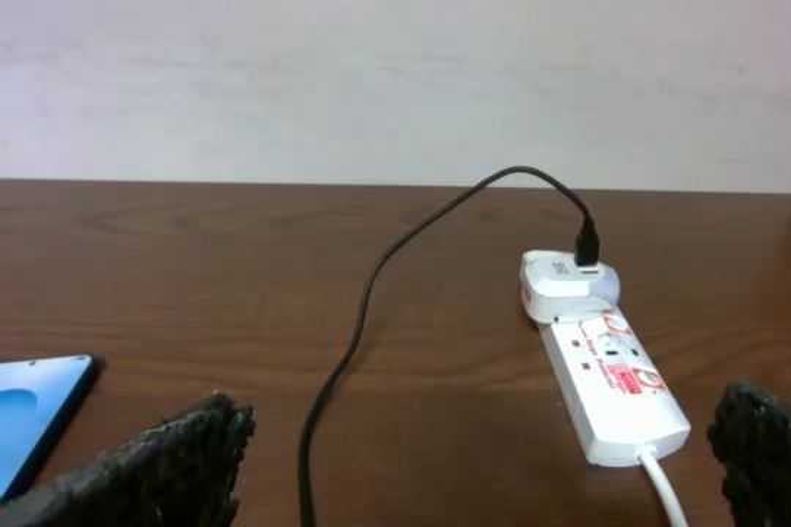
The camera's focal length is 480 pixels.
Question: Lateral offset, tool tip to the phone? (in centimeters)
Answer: left: 26.7

